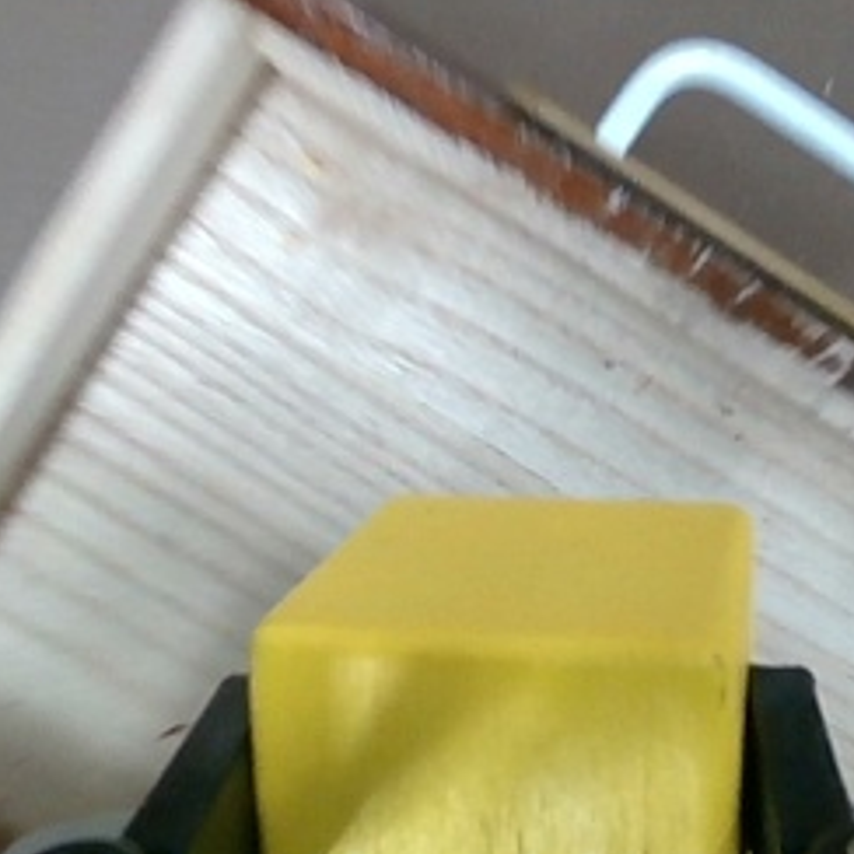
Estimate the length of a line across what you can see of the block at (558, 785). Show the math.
Physical span ~ 5.0 cm
Endpoints: (253, 785), (740, 785)
Span in the image = 740 - 253 = 487 px
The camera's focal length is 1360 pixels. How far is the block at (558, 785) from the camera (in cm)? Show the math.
Distance = focal length * physical span / span in the image = 1360 * 5.0 / 487 = 14.0 cm
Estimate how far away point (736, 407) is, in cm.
32.8
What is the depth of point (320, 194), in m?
0.31
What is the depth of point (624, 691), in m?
0.13
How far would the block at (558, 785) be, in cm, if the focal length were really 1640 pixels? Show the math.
Distance = focal length * physical span / span in the image = 1640 * 5.0 / 487 = 16.8 cm
